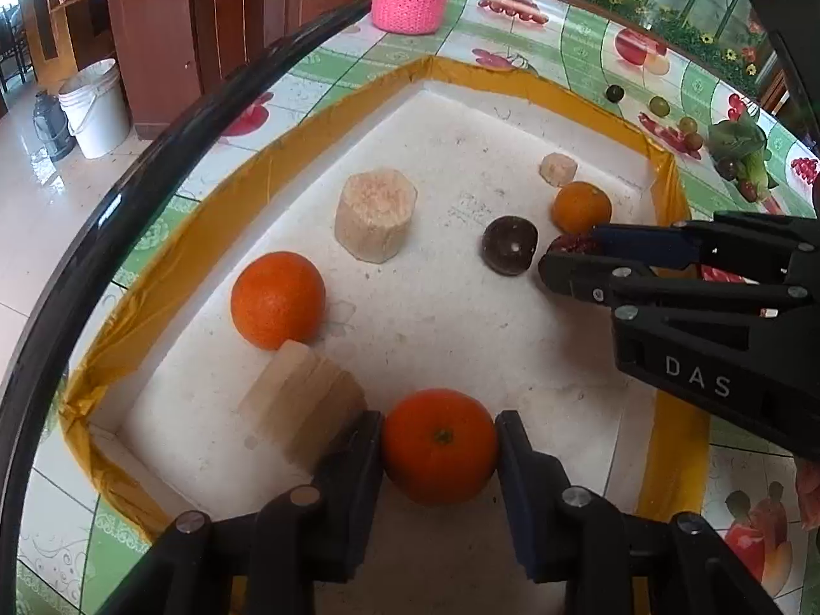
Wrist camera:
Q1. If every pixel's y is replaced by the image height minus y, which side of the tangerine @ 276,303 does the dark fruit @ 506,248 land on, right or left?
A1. right

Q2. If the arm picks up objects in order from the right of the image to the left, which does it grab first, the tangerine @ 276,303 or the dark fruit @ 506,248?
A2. the dark fruit

